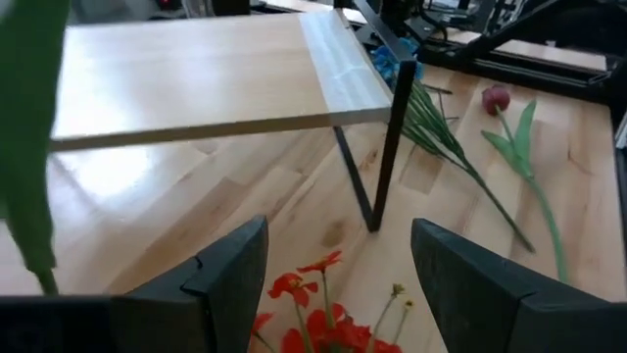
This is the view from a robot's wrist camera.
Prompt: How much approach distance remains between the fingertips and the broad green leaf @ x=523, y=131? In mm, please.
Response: Approximately 290 mm.

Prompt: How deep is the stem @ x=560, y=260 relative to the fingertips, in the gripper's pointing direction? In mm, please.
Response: Approximately 158 mm.

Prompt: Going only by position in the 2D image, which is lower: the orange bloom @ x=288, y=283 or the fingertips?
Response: The orange bloom @ x=288, y=283.

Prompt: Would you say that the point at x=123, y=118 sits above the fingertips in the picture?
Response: Yes.

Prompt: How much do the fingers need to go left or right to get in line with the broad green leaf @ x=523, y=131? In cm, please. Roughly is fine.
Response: 25 cm right.

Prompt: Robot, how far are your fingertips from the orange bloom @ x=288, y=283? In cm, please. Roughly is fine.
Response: Approximately 13 cm.

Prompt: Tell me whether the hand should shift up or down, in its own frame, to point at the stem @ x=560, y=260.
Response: Down.

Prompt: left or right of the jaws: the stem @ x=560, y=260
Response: Right.

